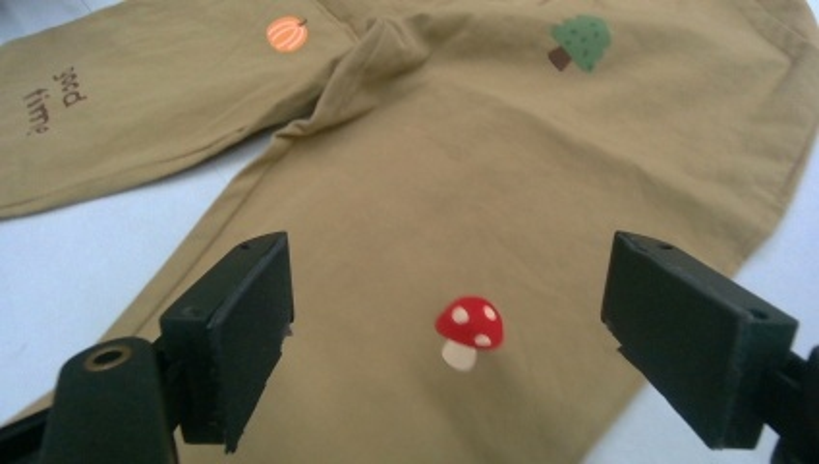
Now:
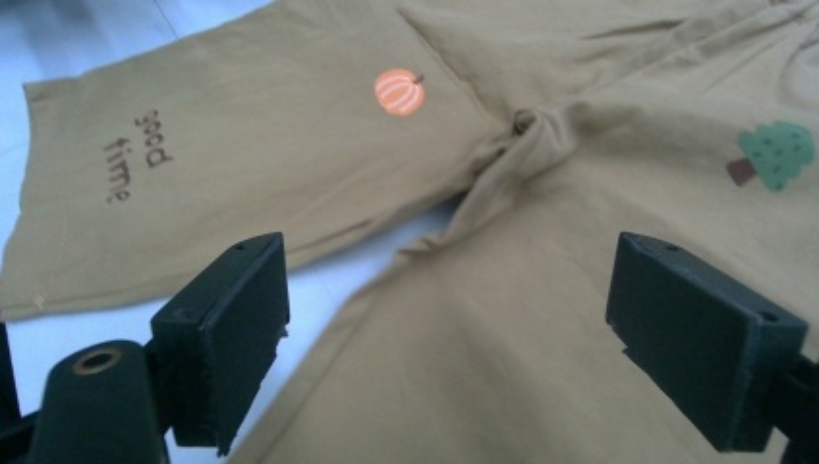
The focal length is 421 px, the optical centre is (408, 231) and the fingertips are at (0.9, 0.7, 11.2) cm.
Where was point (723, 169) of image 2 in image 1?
[546, 58]
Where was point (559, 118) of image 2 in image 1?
[402, 24]
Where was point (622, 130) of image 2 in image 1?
[462, 35]
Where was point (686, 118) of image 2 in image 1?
[508, 19]
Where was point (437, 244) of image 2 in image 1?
[306, 126]
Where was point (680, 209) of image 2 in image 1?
[516, 93]
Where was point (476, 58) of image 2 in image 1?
[350, 1]
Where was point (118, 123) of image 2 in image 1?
[37, 79]
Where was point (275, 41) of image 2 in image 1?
[180, 7]
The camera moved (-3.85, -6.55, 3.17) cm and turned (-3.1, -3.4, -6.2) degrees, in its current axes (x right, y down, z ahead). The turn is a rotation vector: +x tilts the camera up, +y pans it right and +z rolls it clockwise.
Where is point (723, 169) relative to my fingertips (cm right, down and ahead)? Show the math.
Same point in image 1: (546, 58)
Lens distortion: small
Without the rotation = (546, 58) rotated by (3.1, 3.4, 6.2) degrees = (598, 45)
Disparity in x = 598 − 723 = -125 px
Pixels from centre = 598 − 408 = 190 px
Depth = (focal length × move right − pixels from centre × move ahead) / disparity = (421 × (-3.85) − 190 × 3.17) / (-125) = (-1620.85 − 602.3) / (-125) = -2223.15 / (-125) = 17.8 cm
Right of the camera = (x − centre x) × depth / focal length = (723 − 408) × 17.8 / 421 = 13.3 cm
Down from the camera = (y − centre y) × depth / focal length = (169 − 231) × 17.8 / 421 = -2.6 cm
Offset = (right, down, depth) − fingertips = (13.3, -2.6, 17.8) − (0.9, 0.7, 11.2) = (12.4, -3.3, 6.6) cm
Between the fingers? no
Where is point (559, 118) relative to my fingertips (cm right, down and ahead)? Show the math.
Same point in image 1: (402, 24)
Lens distortion: small
Without the rotation = (402, 24) rotated by (3.1, 3.4, 6.2) degrees = (452, -4)
Disparity in y = -4 − 118 = -122 px
Pixels from centre = -4 − 231 = -235 px
Depth = (focal length × move down − pixels from centre × move ahead) / disparity = (421 × (-6.55) − (-235) × 3.17) / (-122) = (-2757.55 − (-744.95)) / (-122) = -2012.6 / (-122) = 16.5 cm
Right of the camera = (x − centre x) × depth / focal length = (559 − 408) × 16.5 / 421 = 5.9 cm
Down from the camera = (y − centre y) × depth / focal length = (118 − 231) × 16.5 / 421 = -4.4 cm
Offset = (right, down, depth) − fingertips = (5.9, -4.4, 16.5) − (0.9, 0.7, 11.2) = (5.0, -5.1, 5.3) cm
Between the fingers? no
